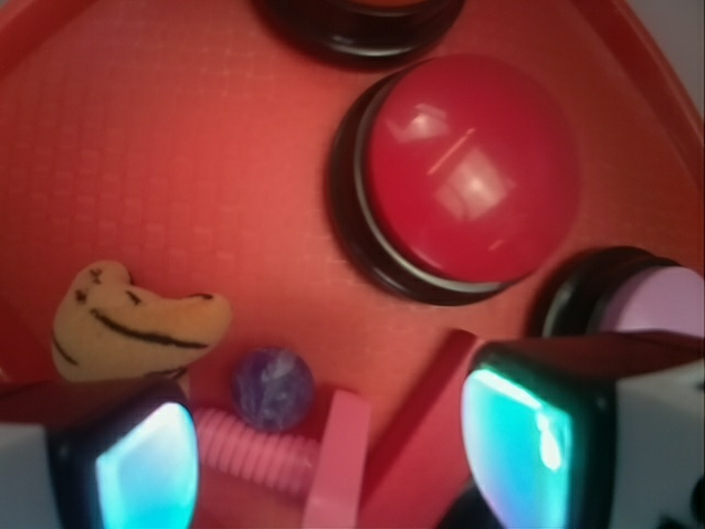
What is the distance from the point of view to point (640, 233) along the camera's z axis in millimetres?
162

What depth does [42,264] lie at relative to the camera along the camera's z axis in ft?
0.374

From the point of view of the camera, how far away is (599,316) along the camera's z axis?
124 millimetres

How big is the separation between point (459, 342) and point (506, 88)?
8.6 centimetres

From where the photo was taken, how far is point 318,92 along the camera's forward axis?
0.437ft

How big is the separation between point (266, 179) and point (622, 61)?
0.175 metres

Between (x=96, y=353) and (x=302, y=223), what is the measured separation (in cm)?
7.5

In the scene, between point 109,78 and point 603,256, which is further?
point 603,256

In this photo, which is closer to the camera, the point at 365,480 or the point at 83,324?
the point at 83,324

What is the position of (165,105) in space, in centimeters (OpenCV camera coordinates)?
(-6.6, -5.6, 12.2)

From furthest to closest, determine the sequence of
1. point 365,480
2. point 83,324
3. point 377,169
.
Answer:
1. point 365,480
2. point 377,169
3. point 83,324

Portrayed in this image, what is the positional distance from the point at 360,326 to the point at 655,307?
103mm

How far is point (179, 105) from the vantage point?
4.86 inches

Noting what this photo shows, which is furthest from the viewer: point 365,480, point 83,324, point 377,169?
point 365,480

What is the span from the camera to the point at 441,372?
13.2cm

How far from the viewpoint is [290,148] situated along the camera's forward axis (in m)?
0.131

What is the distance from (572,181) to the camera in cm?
11.2

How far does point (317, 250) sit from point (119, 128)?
81 millimetres

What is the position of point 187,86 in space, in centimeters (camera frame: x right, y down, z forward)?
(-5.8, -6.3, 12.4)

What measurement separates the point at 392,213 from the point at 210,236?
6.4 centimetres

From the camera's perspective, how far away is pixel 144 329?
3.36 inches

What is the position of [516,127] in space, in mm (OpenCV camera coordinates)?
(48, -40, 106)

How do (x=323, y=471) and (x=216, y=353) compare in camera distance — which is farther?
(x=216, y=353)
